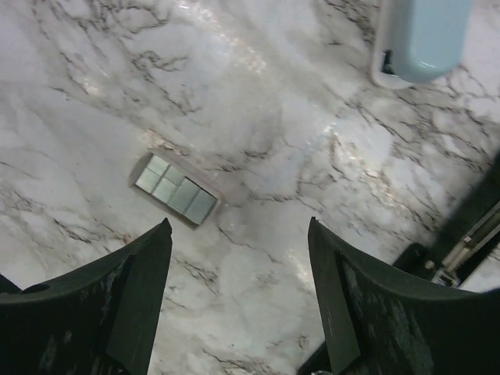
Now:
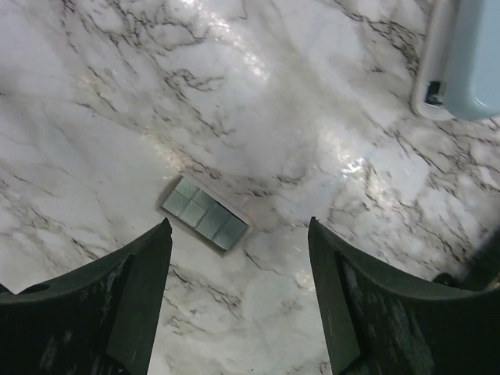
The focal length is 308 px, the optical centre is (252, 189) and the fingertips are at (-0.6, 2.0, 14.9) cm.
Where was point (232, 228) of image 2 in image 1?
[202, 203]
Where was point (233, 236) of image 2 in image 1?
[204, 210]
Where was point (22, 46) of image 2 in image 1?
out of view
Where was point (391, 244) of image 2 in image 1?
[360, 215]
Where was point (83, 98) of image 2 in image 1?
[57, 82]
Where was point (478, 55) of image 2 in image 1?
[416, 18]
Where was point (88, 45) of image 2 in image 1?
[59, 32]
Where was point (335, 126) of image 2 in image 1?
[297, 99]
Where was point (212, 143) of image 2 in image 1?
[180, 121]
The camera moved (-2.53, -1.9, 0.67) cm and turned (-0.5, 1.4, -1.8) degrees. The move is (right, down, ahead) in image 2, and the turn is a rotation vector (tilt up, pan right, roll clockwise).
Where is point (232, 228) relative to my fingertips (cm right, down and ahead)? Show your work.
In image 1: (202, 203)
Lens distortion: small
Corrected for the turn = (202, 203) rotated by (0.5, -1.4, 1.8) degrees = (194, 199)
Parallax in x = 194 - 232 = -38 px
Pixels from centre = 194 - 252 = -58 px
Depth = (focal length · move right - pixels from centre · move ahead) / parallax = (308 · (-2.53) - (-58) · 0.67) / (-38) = (-779.24 - (-38.86)) / (-38) = -740.38 / (-38) = 19.5 cm
Right of the camera = (x - centre x) · depth / focal length = (232 - 252) · 19.5 / 308 = -1.3 cm
Down from the camera = (y - centre y) · depth / focal length = (228 - 189) · 19.5 / 308 = 2.5 cm
From the fingertips = (right, down, depth) - fingertips = (-1.3, 2.5, 19.5) - (-0.6, 2.0, 14.9) = (-0.7, 0.5, 4.6) cm
Would closing now pinch that exact spot? no
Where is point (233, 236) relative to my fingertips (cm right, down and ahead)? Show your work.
In image 1: (204, 210)
Lens distortion: small
Corrected for the turn = (204, 210) rotated by (0.5, -1.4, 1.8) degrees = (196, 206)
Parallax in x = 196 - 233 = -37 px
Pixels from centre = 196 - 252 = -56 px
Depth = (focal length · move right - pixels from centre · move ahead) / parallax = (308 · (-2.53) - (-56) · 0.67) / (-37) = (-779.24 - (-37.52)) / (-37) = -741.72 / (-37) = 20.0 cm
Right of the camera = (x - centre x) · depth / focal length = (233 - 252) · 20.0 / 308 = -1.2 cm
Down from the camera = (y - centre y) · depth / focal length = (236 - 189) · 20.0 / 308 = 3.1 cm
From the fingertips = (right, down, depth) - fingertips = (-1.2, 3.1, 20.0) - (-0.6, 2.0, 14.9) = (-0.6, 1.1, 5.1) cm
Would closing now pinch that exact spot? no
